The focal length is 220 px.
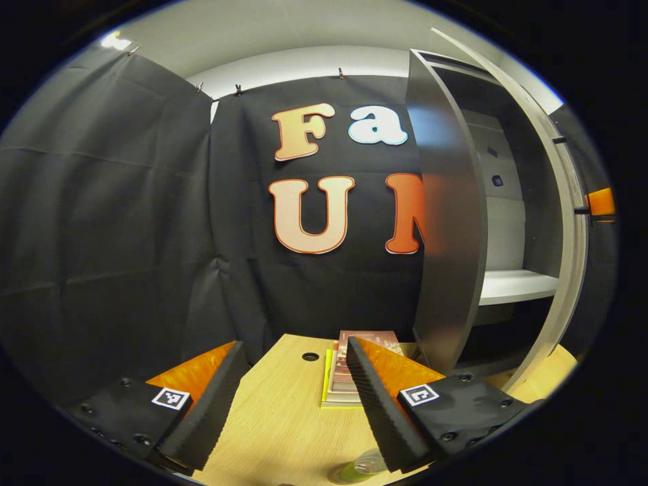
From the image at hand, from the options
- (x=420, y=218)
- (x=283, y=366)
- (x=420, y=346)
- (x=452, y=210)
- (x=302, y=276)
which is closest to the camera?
(x=452, y=210)

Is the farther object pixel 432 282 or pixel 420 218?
pixel 420 218

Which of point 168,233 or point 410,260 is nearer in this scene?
point 168,233

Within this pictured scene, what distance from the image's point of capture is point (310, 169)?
74.4 cm

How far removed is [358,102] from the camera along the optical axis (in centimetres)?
71.3

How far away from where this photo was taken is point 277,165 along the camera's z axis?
764mm

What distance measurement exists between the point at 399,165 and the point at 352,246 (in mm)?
370

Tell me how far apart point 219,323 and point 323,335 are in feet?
1.353

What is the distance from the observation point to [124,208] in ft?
1.290

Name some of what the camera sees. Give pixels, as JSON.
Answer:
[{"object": "clear bottle", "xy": [364, 466]}]

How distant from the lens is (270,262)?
2.654ft

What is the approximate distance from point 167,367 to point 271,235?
67.0 centimetres

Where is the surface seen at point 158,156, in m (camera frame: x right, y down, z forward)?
(-0.524, -0.331, 0.493)

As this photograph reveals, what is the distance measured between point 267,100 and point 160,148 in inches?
21.56

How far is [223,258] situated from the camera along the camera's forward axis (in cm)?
74.5

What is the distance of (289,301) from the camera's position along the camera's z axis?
80.7cm

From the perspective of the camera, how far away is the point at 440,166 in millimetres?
396

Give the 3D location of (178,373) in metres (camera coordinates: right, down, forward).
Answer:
(-0.074, 0.080, 0.075)
